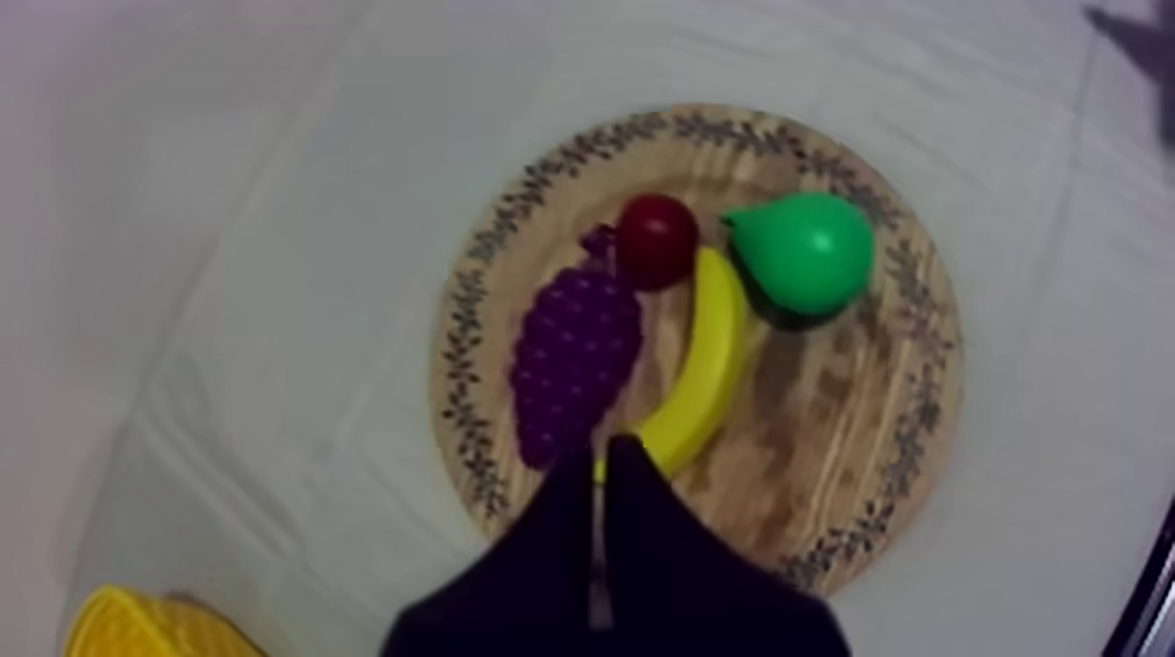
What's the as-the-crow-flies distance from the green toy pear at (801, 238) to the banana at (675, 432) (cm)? roughly 12.5 cm
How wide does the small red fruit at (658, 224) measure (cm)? roughly 4.8 cm
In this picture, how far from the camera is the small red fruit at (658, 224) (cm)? I'd say 38.0 cm.
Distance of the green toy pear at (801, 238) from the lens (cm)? It's 34.5 cm away.
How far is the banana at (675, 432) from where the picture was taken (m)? It's 0.364 m away.
